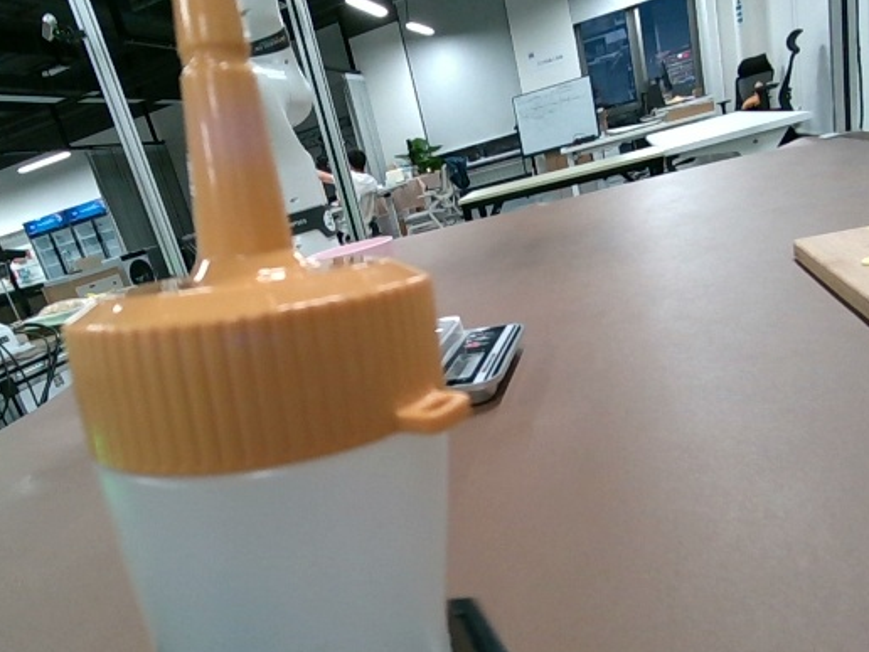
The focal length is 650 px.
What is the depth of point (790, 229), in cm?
72.0
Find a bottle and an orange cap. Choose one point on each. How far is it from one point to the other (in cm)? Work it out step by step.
Bottle: pixel (266, 405), depth ~ 8.0 cm
Orange cap: pixel (270, 361), depth ~ 7.9 cm
Offset across the image ~ 0.5 cm
Depth offset = 8.0 - 7.9 = 0.1 cm
Distance = sqrt(offset across the image**2 + depth offset**2) = sqrt(0.5**2 + 0.1**2) = 0.5 cm
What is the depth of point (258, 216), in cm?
9.2
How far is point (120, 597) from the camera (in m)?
0.34
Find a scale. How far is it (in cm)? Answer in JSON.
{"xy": [477, 354], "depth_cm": 51.9}
